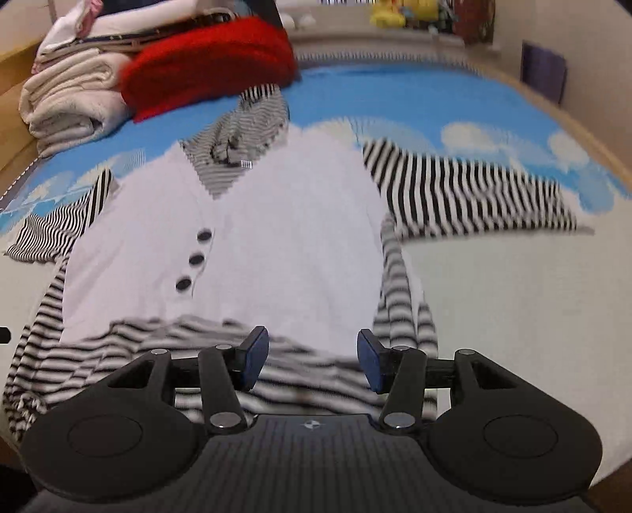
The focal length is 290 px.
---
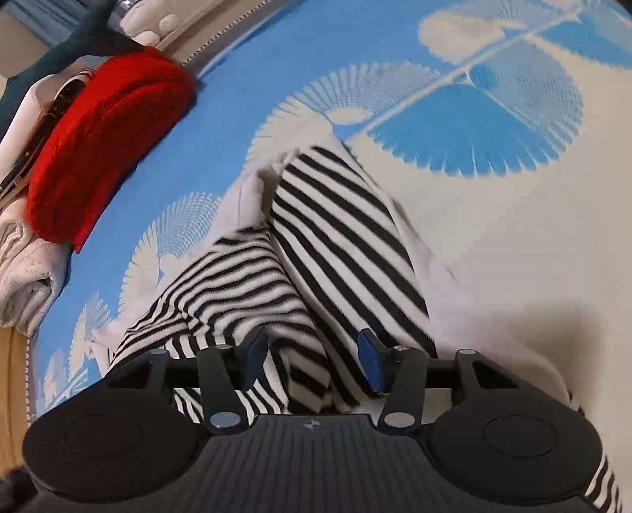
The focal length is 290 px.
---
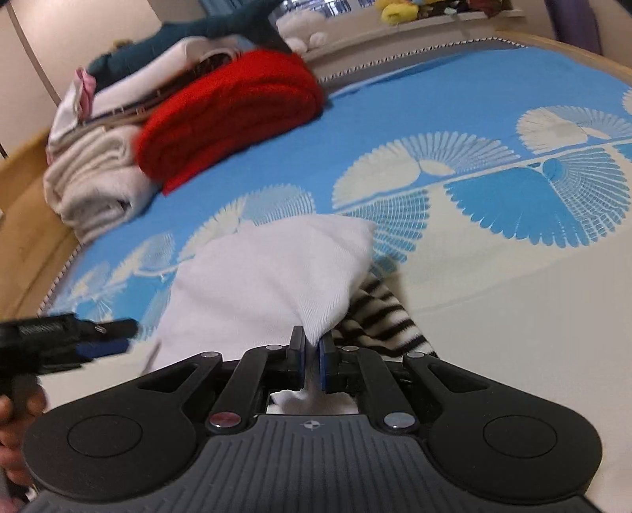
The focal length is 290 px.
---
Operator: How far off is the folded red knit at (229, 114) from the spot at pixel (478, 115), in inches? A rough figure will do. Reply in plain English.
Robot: Straight line: 23 in.
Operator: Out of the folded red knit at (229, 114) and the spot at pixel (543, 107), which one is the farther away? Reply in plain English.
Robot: The farther one is the folded red knit at (229, 114).
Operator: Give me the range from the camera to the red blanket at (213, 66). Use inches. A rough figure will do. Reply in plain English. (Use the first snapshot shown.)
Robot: The depth is 27 in.
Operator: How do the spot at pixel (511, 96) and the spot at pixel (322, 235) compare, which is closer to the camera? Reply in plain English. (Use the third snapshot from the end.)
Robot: The nearer one is the spot at pixel (322, 235).
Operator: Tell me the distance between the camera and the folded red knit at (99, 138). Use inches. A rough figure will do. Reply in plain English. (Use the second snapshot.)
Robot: It's 19 in away.
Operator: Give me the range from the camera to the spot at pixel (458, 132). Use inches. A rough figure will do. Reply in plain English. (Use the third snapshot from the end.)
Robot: It's roughly 20 in from the lens.
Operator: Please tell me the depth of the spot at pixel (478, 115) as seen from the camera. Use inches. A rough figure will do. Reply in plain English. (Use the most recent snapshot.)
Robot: Estimated at 16 in.
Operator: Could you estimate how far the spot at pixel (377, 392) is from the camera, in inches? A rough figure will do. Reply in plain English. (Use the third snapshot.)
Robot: Looks like 3 in.
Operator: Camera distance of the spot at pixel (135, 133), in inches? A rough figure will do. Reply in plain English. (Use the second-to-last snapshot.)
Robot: About 22 in.
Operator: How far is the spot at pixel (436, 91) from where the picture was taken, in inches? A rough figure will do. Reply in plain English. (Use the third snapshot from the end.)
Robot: Approximately 28 in.
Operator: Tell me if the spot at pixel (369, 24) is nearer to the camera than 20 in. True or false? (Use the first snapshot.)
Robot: False.
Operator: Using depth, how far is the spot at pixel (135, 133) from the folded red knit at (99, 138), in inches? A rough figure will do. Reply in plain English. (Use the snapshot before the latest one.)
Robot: 4 in
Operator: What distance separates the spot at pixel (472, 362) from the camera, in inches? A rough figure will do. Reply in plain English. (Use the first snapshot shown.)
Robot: Its depth is about 3 in.
